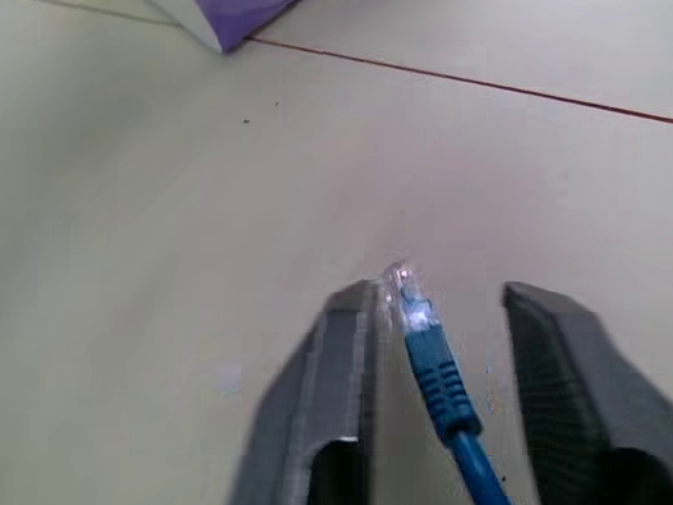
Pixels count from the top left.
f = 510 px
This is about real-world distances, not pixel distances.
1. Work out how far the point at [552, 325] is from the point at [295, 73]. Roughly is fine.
14 cm
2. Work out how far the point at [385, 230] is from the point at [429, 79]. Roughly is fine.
6 cm
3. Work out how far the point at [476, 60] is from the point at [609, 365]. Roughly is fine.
13 cm
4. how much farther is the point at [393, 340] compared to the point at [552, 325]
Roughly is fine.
4 cm
